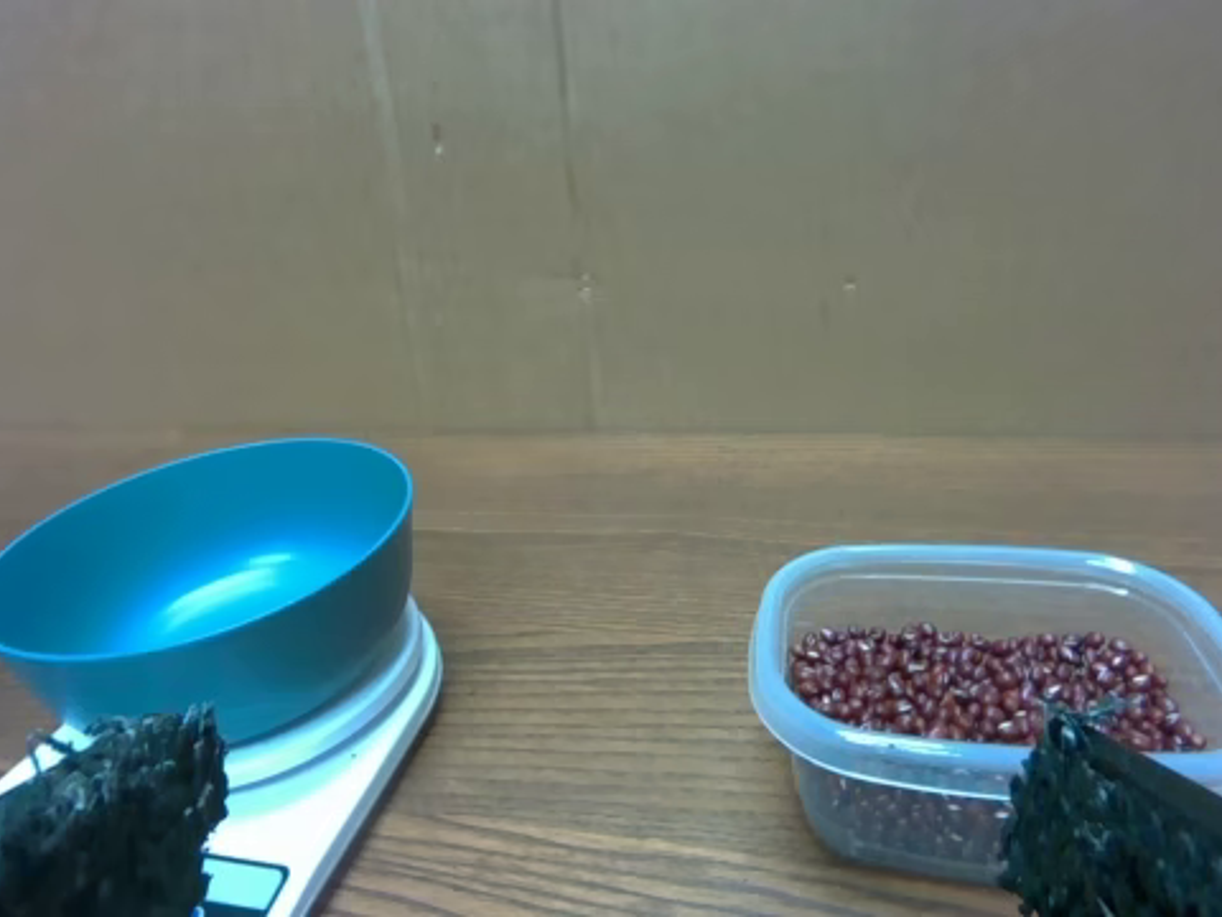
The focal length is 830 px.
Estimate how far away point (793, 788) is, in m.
0.319
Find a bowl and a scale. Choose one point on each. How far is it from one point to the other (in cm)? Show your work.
Bowl: pixel (210, 587), depth ~ 39.7 cm
Scale: pixel (311, 775), depth ~ 31.3 cm
Difference in the image plane ~ 10.0 cm
Depth difference = 39.7 - 31.3 = 8.4 cm
Total distance = sqrt(difference in the image plane**2 + depth difference**2) = sqrt(10.0**2 + 8.4**2) = 13.1 cm
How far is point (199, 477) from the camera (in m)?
0.400
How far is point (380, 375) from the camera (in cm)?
67.5
